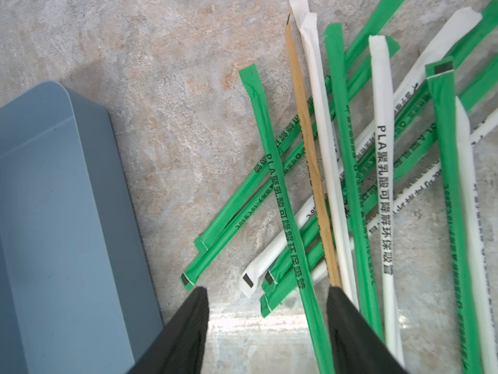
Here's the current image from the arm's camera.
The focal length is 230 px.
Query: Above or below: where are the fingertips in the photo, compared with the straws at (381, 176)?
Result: The fingertips appear below the straws at (381, 176) in the photo.
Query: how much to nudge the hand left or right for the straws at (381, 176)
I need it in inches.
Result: Roughly 2.7 inches right.
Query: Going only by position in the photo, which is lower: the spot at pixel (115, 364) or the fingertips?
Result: In the photo, the spot at pixel (115, 364) appears lower than the fingertips.
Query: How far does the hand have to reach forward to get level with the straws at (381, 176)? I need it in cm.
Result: 6.9 centimeters from the fingertips.
